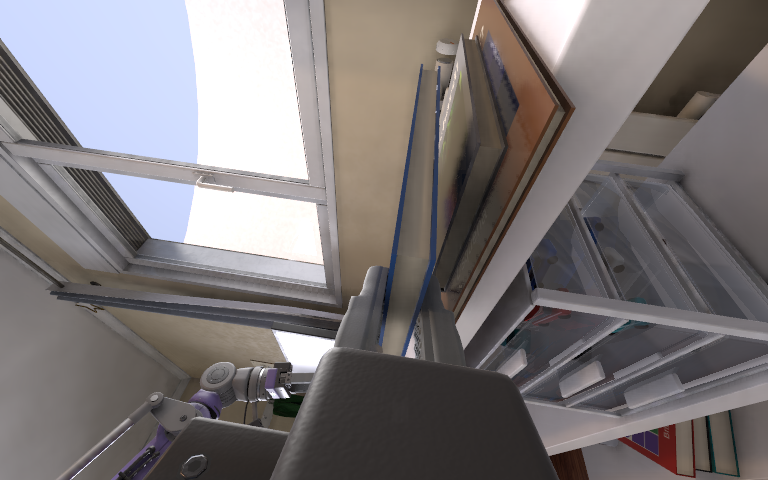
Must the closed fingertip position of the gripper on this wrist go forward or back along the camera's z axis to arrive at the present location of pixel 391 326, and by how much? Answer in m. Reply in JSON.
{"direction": "back", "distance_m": 0.023}

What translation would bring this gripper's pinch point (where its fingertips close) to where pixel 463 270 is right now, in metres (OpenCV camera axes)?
(0.041, -0.005, 0.025)

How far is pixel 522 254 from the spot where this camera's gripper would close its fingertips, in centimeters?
9.3

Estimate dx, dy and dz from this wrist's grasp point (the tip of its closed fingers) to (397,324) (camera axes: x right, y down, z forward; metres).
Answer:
(-0.003, 0.016, -0.025)

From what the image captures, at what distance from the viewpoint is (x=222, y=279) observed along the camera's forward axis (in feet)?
4.94

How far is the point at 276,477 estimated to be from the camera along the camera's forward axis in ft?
0.10

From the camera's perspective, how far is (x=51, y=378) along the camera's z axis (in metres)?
1.72

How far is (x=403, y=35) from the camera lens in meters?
0.61

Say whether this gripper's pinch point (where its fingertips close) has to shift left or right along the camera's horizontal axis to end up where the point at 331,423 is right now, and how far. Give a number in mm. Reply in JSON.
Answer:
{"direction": "left", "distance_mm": 16}

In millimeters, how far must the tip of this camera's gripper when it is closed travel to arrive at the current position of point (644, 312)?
231

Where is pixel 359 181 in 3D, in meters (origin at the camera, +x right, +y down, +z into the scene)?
(-0.074, -0.176, 0.895)

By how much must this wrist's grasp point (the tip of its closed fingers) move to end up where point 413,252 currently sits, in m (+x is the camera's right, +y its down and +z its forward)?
(0.001, -0.020, -0.062)

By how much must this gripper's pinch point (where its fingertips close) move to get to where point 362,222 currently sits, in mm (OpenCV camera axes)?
(-83, -84, 855)

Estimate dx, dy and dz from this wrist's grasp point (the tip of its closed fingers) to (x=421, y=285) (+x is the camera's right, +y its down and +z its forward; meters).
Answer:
(0.005, -0.007, -0.052)

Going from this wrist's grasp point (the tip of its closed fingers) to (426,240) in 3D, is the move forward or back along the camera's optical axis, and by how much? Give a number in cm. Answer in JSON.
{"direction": "back", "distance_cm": 5.8}

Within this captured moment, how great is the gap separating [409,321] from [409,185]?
0.06 m

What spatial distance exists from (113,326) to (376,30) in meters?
2.55

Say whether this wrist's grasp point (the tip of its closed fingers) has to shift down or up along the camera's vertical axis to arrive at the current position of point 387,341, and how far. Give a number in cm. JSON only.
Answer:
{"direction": "down", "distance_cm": 2.9}

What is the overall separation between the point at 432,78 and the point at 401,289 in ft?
0.56

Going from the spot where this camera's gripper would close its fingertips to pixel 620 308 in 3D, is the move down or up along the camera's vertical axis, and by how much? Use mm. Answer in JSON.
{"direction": "down", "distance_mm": 34}
